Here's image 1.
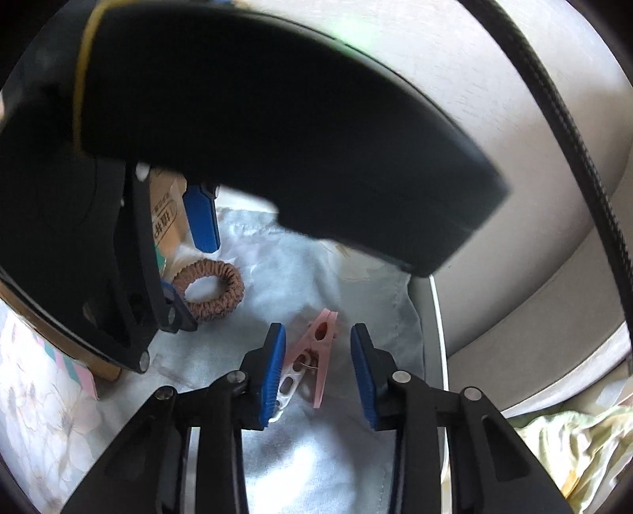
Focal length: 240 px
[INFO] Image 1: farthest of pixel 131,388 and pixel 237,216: pixel 237,216
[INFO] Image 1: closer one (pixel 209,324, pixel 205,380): pixel 205,380
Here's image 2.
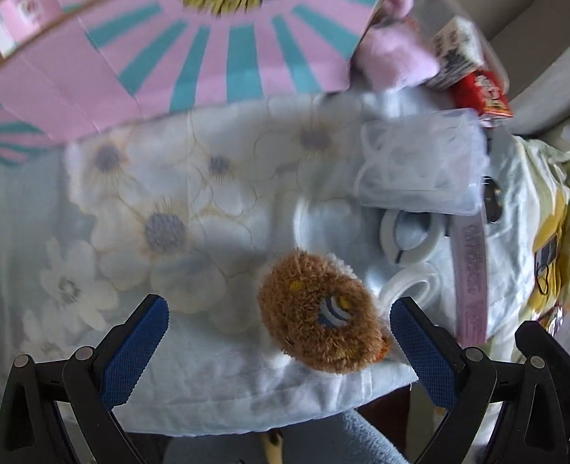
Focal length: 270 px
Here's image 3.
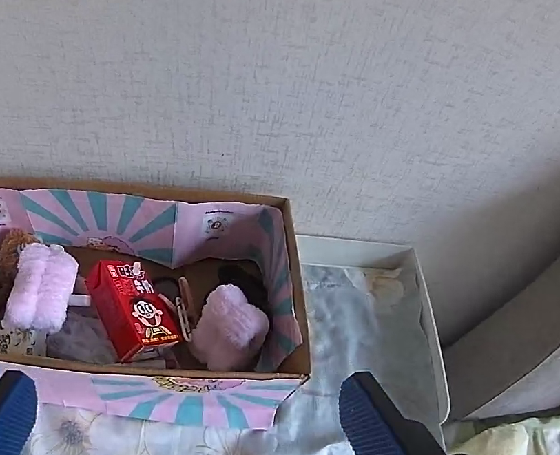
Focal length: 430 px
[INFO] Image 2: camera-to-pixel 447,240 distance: 14.1cm
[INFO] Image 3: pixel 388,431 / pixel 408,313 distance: 37.8cm
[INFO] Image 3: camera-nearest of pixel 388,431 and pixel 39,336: pixel 388,431
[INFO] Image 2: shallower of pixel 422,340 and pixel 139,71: pixel 422,340
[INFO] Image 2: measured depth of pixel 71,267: 11.4cm
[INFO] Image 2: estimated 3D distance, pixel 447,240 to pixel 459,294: 3.4cm
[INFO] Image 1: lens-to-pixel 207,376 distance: 14.1cm
